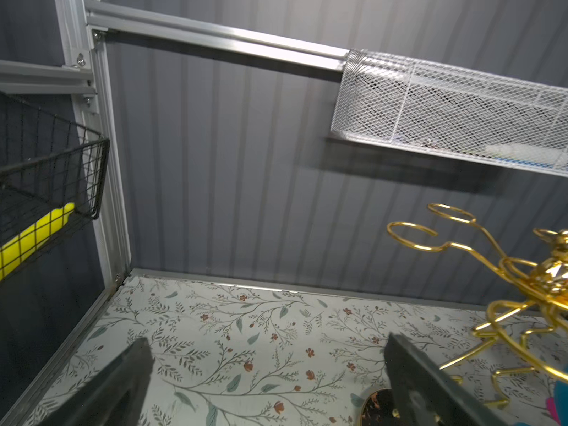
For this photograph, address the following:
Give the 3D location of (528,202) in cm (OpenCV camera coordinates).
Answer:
(54.2, -2.2, 56.7)

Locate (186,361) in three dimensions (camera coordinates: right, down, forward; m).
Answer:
(-0.163, 0.231, 0.387)

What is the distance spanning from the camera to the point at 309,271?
613 mm

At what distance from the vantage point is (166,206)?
0.514 m

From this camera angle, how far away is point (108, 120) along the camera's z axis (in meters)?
0.426

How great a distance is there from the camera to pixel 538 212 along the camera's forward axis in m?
0.579

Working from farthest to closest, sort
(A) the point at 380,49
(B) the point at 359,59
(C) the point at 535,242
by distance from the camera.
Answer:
(C) the point at 535,242 > (A) the point at 380,49 > (B) the point at 359,59

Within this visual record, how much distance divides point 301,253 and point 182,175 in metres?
0.321

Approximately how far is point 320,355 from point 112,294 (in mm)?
451

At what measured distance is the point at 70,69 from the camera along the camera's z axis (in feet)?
1.147

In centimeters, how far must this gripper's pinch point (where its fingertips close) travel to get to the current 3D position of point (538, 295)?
22.6

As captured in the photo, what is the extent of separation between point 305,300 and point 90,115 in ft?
1.797

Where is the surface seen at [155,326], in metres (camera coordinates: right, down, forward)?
(-0.240, 0.198, 0.428)

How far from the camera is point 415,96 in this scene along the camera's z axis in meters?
0.334

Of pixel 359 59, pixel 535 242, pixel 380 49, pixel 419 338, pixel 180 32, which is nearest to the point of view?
pixel 359 59

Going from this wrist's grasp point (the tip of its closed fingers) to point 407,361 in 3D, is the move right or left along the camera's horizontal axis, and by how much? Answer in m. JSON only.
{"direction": "right", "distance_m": 0.049}

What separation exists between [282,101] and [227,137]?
12.3 cm

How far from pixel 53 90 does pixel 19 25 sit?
0.071 m

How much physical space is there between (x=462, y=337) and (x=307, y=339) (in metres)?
0.354

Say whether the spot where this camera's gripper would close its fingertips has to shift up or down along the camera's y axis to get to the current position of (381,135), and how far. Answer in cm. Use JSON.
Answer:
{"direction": "up", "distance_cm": 15.6}

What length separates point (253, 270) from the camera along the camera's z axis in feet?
1.971

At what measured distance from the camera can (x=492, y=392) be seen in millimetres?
448

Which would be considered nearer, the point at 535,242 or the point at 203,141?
the point at 203,141

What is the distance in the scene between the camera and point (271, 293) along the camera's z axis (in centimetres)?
55.4

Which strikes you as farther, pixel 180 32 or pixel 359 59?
pixel 180 32

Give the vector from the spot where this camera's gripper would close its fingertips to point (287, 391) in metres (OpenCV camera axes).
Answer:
(0.011, 0.214, 0.287)

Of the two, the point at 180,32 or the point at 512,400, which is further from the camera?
the point at 512,400
